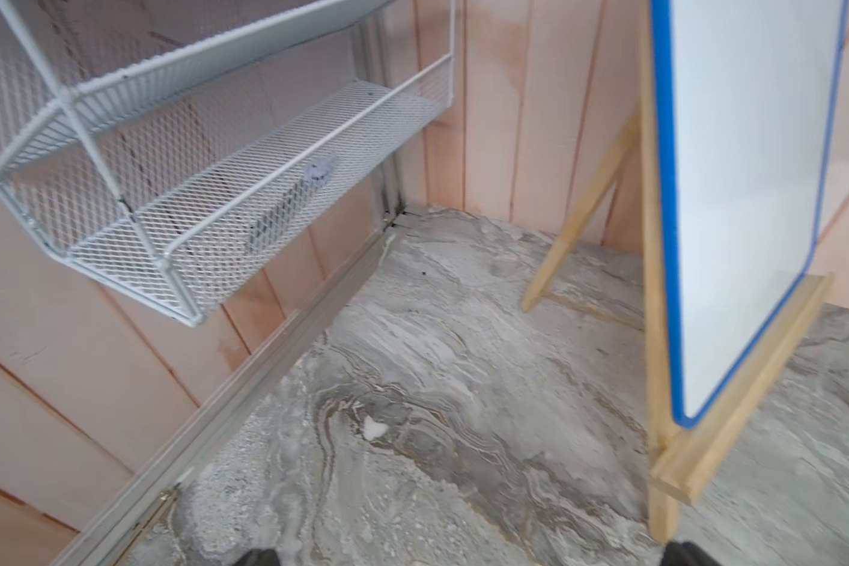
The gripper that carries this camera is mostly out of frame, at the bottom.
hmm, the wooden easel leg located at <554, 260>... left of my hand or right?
Right.
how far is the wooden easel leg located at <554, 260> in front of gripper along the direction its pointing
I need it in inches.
Approximately 10.4 inches.
